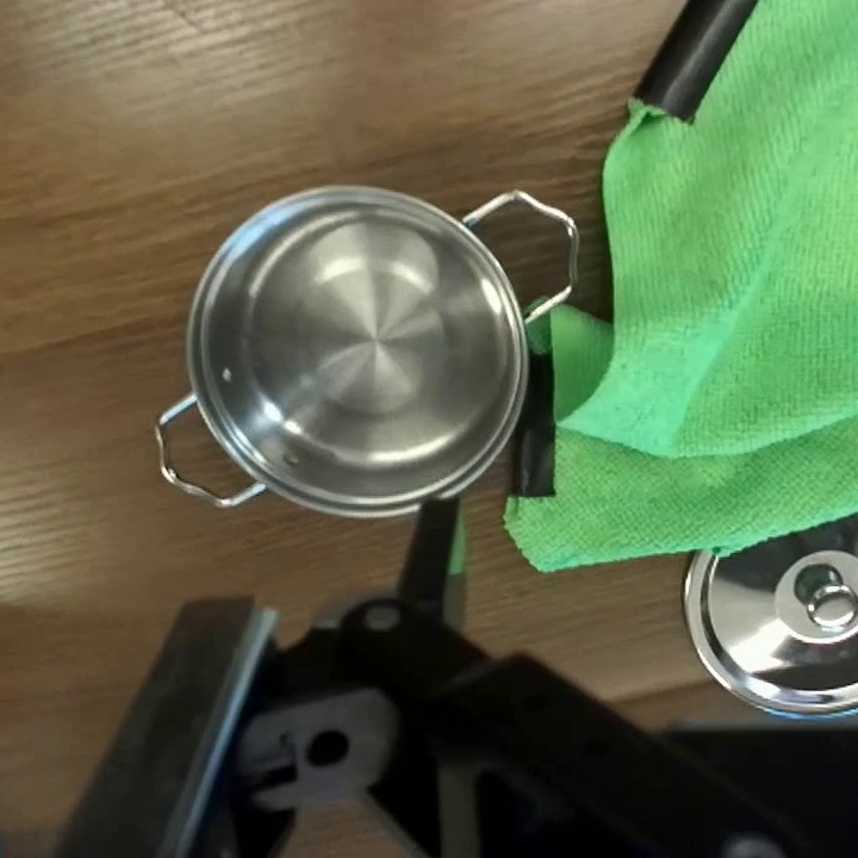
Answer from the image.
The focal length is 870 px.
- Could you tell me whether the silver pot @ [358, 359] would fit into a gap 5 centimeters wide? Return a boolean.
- false
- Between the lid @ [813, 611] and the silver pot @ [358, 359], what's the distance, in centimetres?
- 18.5 centimeters
